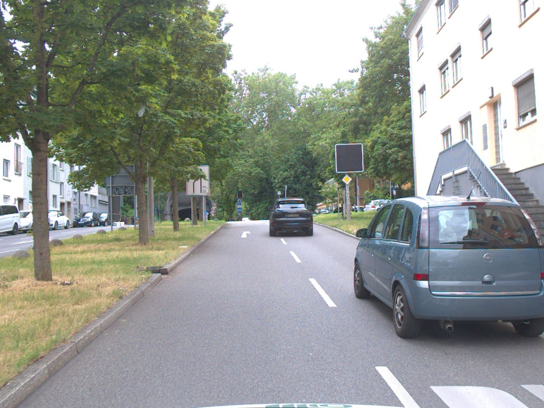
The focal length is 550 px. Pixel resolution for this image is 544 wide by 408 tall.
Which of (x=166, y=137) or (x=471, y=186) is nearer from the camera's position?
(x=471, y=186)

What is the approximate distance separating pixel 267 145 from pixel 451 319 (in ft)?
210

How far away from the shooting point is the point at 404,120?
30770mm

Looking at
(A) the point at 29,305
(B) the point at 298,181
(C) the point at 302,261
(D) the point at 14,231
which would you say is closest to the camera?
(A) the point at 29,305

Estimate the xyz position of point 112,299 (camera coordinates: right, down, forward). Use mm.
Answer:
(-2276, 1302, 7874)

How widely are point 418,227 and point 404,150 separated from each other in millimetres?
24722

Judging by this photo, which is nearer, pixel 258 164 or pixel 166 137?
pixel 166 137

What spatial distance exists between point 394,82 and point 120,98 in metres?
26.8

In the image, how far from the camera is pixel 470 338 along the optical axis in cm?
546

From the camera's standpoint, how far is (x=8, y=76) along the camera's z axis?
29.1 ft

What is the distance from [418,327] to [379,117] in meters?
32.8

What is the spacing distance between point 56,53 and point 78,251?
805 centimetres

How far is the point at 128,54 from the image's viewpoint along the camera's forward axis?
8891 mm

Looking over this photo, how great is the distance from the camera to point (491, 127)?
18.6 metres

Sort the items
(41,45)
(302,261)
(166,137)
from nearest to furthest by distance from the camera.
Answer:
1. (41,45)
2. (302,261)
3. (166,137)

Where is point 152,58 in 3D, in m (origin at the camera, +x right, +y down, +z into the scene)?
(-2.13, -2.47, 9.82)

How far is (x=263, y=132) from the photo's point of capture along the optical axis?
232 feet

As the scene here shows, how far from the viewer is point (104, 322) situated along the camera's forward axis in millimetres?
6686

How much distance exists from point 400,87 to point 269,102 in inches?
1178

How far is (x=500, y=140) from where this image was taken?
18.4m

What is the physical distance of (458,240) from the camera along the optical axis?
579 cm

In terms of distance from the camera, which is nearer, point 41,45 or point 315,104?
point 41,45

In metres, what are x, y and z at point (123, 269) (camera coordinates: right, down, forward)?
(-3.06, 1.30, 11.42)
